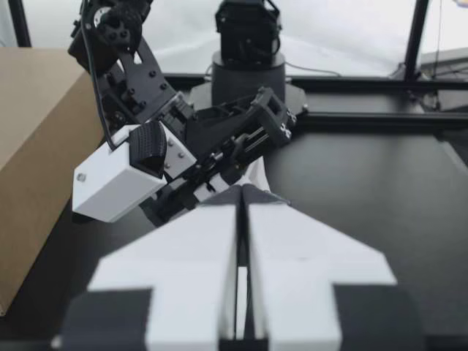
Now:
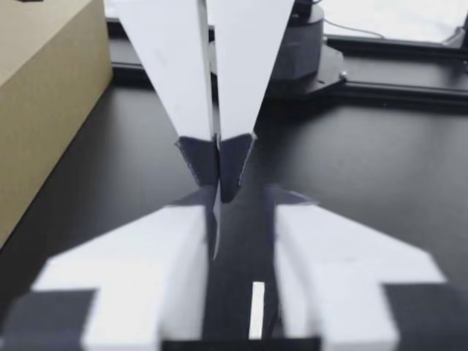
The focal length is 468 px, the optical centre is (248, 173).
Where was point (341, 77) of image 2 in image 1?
[303, 109]
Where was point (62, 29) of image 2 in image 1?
[75, 84]
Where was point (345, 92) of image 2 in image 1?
[309, 121]
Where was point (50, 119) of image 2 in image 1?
[68, 157]
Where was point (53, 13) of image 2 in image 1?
[65, 72]
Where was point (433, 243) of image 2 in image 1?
[384, 230]
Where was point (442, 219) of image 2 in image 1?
[391, 213]
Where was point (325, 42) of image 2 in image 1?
[289, 82]
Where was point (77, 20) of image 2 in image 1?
[84, 76]
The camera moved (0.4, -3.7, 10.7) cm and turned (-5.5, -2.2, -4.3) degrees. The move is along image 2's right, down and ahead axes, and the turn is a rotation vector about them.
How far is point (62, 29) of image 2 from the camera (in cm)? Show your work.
Same point in image 1: (75, 84)
Lens distortion: small
Corrected for the turn = (75, 84) rotated by (5.5, 2.2, 4.3) degrees = (100, 26)
Shift in x = 100 - 62 = 38 px
Pixels from centre = 100 - 248 = -148 px
Depth = (focal length · move right - pixels from centre · move ahead) / shift = (468 · 0.4 - (-148) · 10.7) / 38 = (187.2 - (-1583.6)) / 38 = 1770.8 / 38 = 46.6 cm
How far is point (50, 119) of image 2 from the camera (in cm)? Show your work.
Same point in image 1: (68, 157)
Lens distortion: small
Corrected for the turn = (68, 157) rotated by (5.5, 2.2, 4.3) degrees = (90, 100)
Shift in x = 90 - 50 = 40 px
Pixels from centre = 90 - 248 = -158 px
Depth = (focal length · move right - pixels from centre · move ahead) / shift = (468 · 0.4 - (-158) · 10.7) / 40 = (187.2 - (-1690.6)) / 40 = 1877.8 / 40 = 46.9 cm
